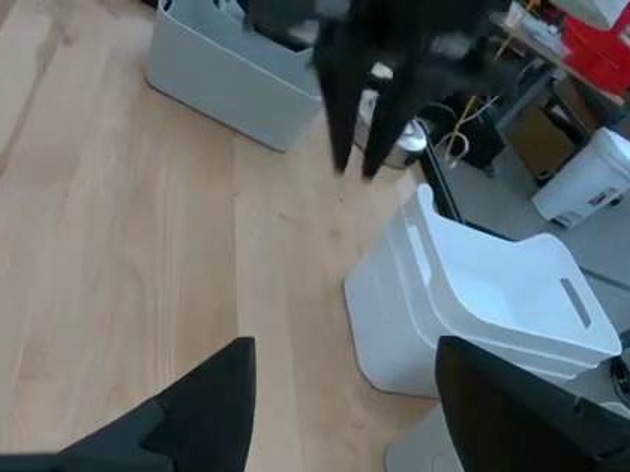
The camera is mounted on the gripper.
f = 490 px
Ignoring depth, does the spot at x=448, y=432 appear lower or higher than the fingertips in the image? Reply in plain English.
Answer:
The spot at x=448, y=432 is lower in the image.
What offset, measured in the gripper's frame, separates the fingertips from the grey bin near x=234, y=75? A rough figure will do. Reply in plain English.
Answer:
Roughly 7 cm to the left, 7 cm up and 43 cm forward.
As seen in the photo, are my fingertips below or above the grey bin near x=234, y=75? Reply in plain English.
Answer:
The fingertips appear below the grey bin near x=234, y=75 in the photo.
